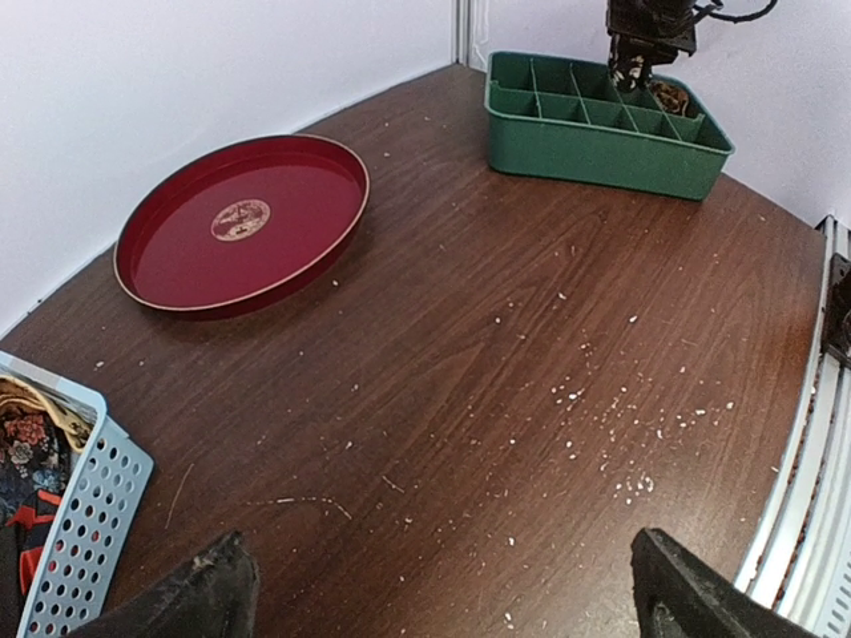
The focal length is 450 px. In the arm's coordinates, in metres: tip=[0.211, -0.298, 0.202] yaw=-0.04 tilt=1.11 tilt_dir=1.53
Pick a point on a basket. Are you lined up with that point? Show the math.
Basket: at (111, 472)
Where the gripper would land if it went straight down: (441, 607)
Error right in the picture ≈ -0.225 m
Error up in the picture ≈ 0.053 m
Picture right, in the arm's axes = (cos(yaw), sin(yaw)) = (cos(-0.04), sin(-0.04)) = (0.999, -0.040)
Picture up, in the arm's axes = (-sin(yaw), cos(yaw)) = (0.040, 0.999)
Move = error right × picture right + error up × picture up = -0.225 × (0.999, -0.040) + 0.053 × (0.040, 0.999) = (-0.223, 0.062) m
Goal = tip + move = (0.211, -0.298) + (-0.223, 0.062) = (-0.012, -0.236) m
Distance to move = √((-0.223)² + 0.062²) = 0.231 m
Lined up (within 0.02 m)? 0.231 ≥ 0.02, so no
